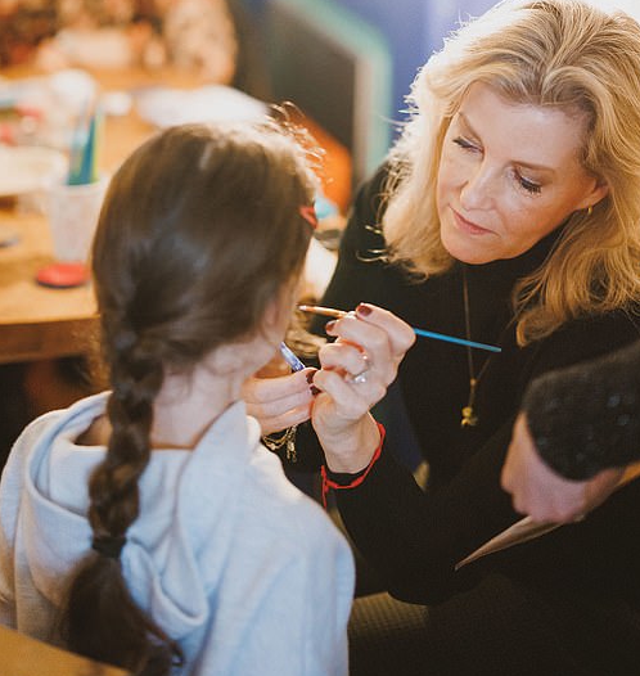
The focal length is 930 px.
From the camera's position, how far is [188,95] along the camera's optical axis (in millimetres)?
2963

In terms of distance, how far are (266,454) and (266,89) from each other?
2.52 metres

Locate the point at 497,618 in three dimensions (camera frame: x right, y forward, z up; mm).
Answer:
(257, 1356, -406)

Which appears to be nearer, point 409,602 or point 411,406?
point 409,602

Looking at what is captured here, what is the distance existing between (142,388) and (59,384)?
162 cm

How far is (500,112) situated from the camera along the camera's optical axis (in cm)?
124

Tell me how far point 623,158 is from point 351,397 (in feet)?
1.72

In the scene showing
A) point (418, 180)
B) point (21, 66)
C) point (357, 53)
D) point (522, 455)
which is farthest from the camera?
point (21, 66)

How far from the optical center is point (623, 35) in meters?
1.24

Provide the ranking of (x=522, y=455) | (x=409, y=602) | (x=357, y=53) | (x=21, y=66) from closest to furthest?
(x=522, y=455)
(x=409, y=602)
(x=357, y=53)
(x=21, y=66)

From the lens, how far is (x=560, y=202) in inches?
51.2

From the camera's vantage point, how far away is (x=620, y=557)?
4.48 ft

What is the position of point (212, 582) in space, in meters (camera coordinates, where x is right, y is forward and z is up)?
(-0.10, 0.88, -0.23)

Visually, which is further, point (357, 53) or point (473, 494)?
point (357, 53)

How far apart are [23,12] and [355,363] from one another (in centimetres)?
267

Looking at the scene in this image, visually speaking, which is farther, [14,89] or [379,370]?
[14,89]

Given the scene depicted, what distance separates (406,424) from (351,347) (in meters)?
1.39

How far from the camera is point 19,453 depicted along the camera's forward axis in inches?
39.7

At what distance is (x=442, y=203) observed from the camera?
1.36 metres

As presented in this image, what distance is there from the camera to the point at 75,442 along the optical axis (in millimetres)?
987

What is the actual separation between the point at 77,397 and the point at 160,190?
1644 mm

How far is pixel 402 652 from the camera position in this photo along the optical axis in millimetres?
1350

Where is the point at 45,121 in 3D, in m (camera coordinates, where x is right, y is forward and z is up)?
(-0.74, 2.49, 0.58)
